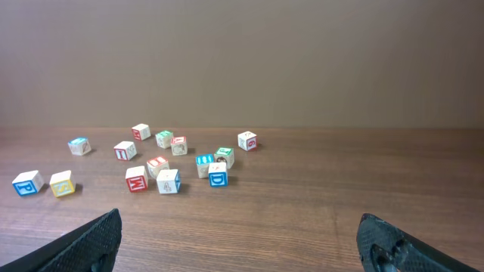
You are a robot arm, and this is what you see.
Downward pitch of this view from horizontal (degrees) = 26
